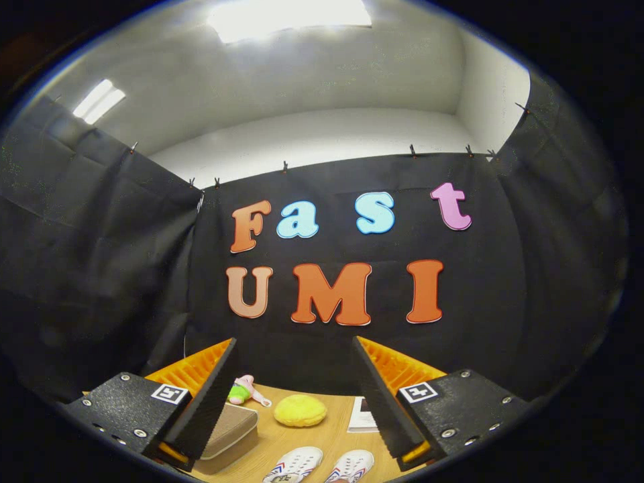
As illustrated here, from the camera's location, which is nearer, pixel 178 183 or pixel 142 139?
pixel 178 183

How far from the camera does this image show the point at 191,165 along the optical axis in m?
2.33

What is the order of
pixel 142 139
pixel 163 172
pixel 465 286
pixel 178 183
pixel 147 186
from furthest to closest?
1. pixel 142 139
2. pixel 178 183
3. pixel 163 172
4. pixel 147 186
5. pixel 465 286

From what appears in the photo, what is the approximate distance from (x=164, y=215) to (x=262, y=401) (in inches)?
53.03

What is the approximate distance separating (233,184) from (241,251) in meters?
0.69

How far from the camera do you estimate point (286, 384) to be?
0.85m

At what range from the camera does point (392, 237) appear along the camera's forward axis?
3.270 ft

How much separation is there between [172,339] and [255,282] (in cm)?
68.8

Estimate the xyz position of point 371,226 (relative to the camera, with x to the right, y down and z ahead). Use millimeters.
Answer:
(244, -85, 1049)

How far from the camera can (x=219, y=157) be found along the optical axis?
2248 millimetres

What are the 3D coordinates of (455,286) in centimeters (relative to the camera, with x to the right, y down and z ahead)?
(59.5, 21.5, 82.9)

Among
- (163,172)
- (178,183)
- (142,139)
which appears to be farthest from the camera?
(142,139)

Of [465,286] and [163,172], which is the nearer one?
[465,286]

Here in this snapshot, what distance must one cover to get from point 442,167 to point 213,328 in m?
1.69

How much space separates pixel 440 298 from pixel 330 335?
524mm

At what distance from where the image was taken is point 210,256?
1280mm

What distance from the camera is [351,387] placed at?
2.550 feet

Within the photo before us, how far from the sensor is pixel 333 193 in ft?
3.92

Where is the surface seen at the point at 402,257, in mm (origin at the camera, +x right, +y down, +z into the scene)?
(365, 78, 951)

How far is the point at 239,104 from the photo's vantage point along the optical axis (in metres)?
2.09

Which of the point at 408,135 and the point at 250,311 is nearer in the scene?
the point at 250,311

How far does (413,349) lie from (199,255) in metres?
1.39

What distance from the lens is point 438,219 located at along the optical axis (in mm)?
960
